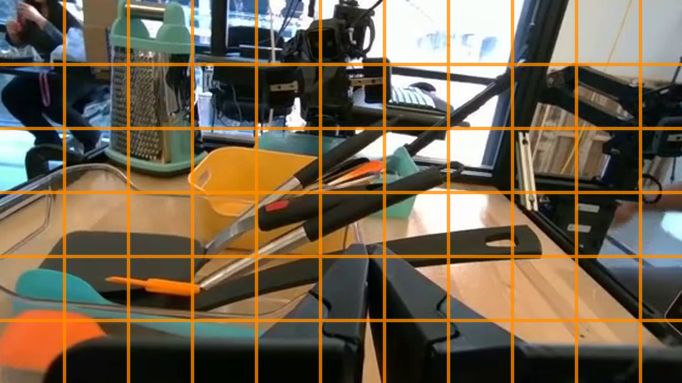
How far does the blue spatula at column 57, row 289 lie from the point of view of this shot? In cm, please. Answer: 26.3
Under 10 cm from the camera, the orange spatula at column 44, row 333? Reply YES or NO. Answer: NO
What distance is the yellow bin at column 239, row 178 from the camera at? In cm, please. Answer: 52.7
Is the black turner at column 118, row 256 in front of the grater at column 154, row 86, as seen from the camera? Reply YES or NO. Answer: YES
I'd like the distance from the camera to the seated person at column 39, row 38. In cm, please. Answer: 189.7
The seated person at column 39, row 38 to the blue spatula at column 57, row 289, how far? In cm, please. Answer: 225.7
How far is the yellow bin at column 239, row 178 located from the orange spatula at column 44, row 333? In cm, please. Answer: 30.6
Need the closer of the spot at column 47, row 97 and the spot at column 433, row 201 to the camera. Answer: spot at column 433, row 201
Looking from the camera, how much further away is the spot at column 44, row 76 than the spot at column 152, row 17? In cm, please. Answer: 129.1
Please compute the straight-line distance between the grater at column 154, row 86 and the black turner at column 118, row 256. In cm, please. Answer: 35.5
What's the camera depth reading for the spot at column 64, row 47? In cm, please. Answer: 195.7
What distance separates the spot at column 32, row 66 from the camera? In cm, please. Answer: 188.1
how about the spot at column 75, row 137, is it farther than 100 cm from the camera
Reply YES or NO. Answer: YES
